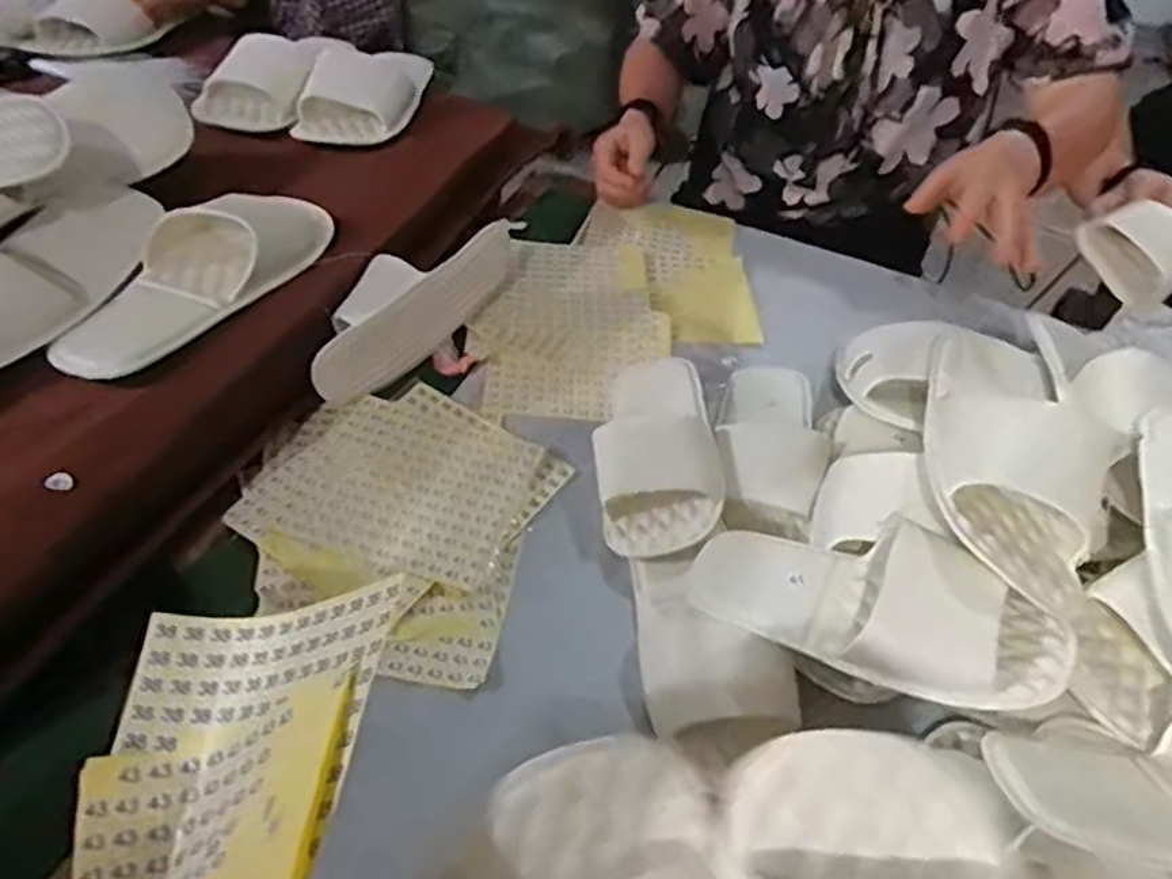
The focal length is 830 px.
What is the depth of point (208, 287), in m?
0.63
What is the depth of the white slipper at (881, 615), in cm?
52.7
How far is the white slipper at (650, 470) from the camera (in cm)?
71.4
